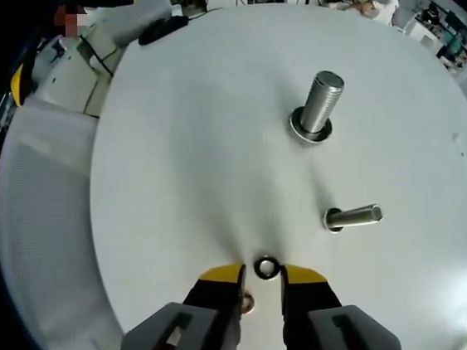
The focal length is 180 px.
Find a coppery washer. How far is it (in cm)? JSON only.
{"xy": [247, 302], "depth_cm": 11.7}
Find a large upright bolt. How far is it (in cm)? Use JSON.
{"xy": [317, 105], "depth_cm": 10.2}
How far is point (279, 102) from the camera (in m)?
0.157
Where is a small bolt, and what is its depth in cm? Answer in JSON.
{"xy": [354, 216], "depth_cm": 9.0}
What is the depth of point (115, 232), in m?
0.130
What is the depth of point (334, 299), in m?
0.068
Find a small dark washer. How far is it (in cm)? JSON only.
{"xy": [267, 268], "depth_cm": 12.4}
